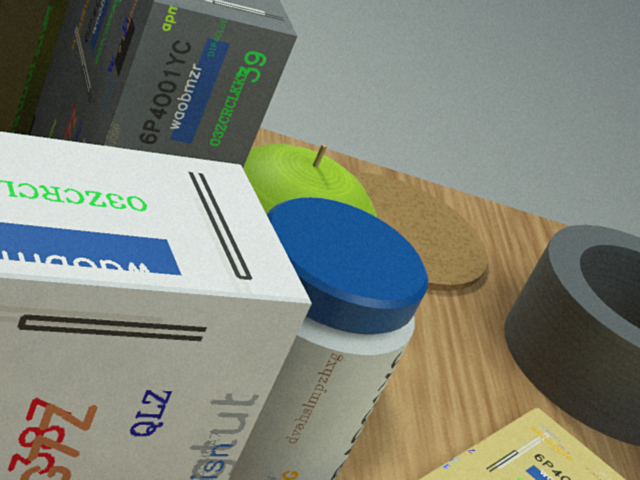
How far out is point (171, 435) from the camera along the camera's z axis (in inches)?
13.03

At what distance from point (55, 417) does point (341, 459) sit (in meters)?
0.184

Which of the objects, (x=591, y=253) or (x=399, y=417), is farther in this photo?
(x=591, y=253)

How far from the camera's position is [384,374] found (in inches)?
17.94

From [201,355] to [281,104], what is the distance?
2.665 m

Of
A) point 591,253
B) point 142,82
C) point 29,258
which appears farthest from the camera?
point 591,253

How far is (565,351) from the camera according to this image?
0.595m

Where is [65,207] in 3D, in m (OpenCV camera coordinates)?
(-0.060, -0.008, 0.311)

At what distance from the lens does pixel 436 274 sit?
0.651 meters

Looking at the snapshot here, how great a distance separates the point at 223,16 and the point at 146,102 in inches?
1.34

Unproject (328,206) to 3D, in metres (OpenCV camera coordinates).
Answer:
(0.003, -0.012, 0.470)

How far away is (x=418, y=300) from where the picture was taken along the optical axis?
445mm

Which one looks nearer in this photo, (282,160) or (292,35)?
(292,35)

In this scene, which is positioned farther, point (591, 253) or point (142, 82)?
point (591, 253)

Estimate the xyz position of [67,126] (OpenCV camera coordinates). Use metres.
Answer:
(-0.082, -0.037, 0.430)

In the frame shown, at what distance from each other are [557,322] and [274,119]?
2.319 metres

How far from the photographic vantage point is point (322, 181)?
531mm

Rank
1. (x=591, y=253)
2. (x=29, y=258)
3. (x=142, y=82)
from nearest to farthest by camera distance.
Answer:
1. (x=29, y=258)
2. (x=142, y=82)
3. (x=591, y=253)

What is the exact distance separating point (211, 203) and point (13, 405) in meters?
0.072

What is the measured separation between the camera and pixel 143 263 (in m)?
0.305

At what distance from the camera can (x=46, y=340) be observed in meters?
0.297

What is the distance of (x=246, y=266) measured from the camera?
1.049 ft

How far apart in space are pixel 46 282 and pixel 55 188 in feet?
0.120
